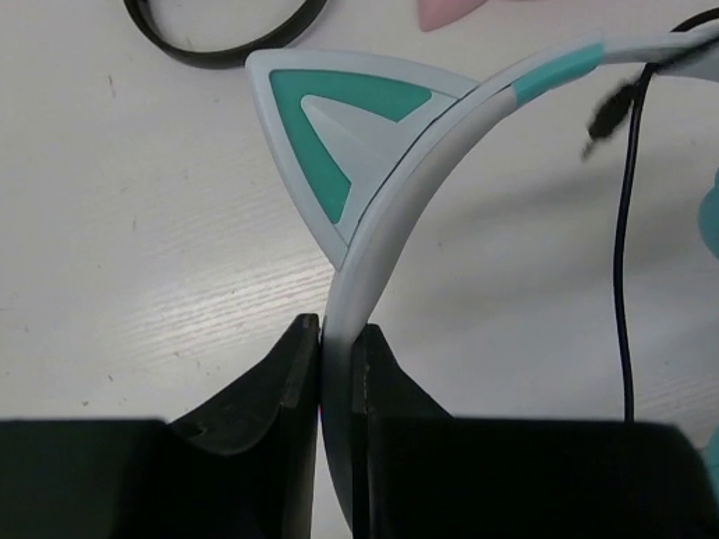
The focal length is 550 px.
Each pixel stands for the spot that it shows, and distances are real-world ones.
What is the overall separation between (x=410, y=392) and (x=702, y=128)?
1.225 ft

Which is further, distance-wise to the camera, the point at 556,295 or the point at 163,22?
the point at 163,22

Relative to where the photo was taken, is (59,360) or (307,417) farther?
(59,360)

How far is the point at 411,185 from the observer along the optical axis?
4.88 inches

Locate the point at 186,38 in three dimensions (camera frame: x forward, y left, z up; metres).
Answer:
(0.392, 0.125, 0.167)

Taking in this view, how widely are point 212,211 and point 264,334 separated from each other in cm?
9.5

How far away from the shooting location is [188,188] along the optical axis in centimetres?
38.8

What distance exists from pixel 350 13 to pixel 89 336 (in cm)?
29.5

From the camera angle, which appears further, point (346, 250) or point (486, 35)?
point (486, 35)

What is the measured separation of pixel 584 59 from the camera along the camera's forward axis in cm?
12.2

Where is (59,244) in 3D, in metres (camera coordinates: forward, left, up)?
(0.392, 0.216, 0.018)

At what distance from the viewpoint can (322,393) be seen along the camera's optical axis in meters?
0.13

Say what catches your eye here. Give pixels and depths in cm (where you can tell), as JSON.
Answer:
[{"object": "cable", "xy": [620, 293]}, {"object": "white headband", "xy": [396, 209], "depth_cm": 12.5}, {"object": "plug", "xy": [608, 119], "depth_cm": 37.1}, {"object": "teal cat ear", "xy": [333, 126], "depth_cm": 12.4}]

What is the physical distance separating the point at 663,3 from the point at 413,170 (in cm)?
35.7

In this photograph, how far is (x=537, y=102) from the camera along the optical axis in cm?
37.5

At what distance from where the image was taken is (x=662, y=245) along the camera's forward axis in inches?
14.43

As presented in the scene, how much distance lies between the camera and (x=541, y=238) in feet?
1.22

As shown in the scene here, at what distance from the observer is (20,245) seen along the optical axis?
39.4 cm
